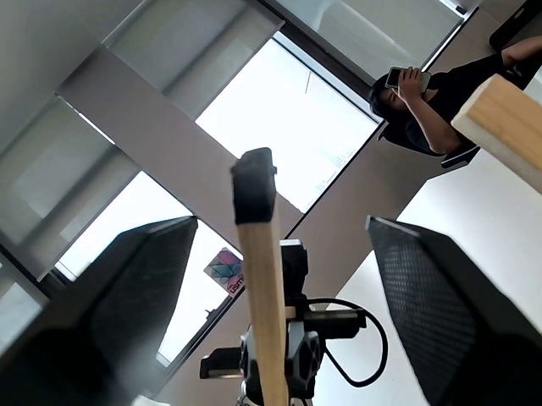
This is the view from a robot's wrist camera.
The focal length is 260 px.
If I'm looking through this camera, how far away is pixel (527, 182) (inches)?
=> 6.4 inches
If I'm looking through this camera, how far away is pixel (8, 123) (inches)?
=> 65.9 inches
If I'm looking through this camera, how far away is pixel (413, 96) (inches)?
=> 40.2 inches
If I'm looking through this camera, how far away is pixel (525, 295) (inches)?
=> 11.8 inches
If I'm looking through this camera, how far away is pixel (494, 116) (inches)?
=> 6.4 inches
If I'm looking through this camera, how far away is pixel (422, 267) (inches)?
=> 2.7 inches
